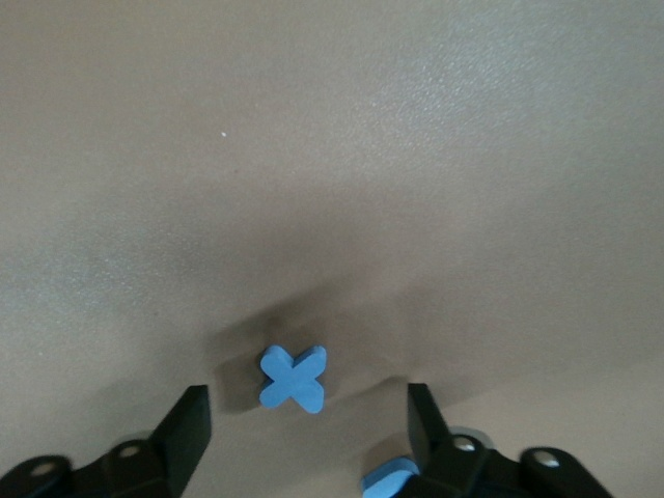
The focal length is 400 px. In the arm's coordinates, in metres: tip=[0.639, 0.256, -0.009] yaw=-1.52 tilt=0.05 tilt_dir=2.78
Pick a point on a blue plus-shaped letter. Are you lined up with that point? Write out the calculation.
Blue plus-shaped letter: pixel (292, 376)
Spot straight below the gripper: (307, 396)
Error right in the image ≈ -0.005 m
Error up in the image ≈ 0.013 m
Image right, in the arm's axes = (cos(yaw), sin(yaw)) = (cos(-1.52), sin(-1.52)) = (0.051, -0.999)
Image up, in the arm's axes = (-sin(yaw), cos(yaw)) = (0.999, 0.051)
Move = error right × image right + error up × image up = -0.005 × (0.051, -0.999) + 0.013 × (0.999, 0.051) = (0.013, 0.006) m
New position = tip + move = (0.639, 0.256) + (0.013, 0.006) = (0.652, 0.262) m
Distance to move = √(0.013² + 0.006²) = 0.014 m
Lined up (within 0.02 m)? 0.014 < 0.02, so yes
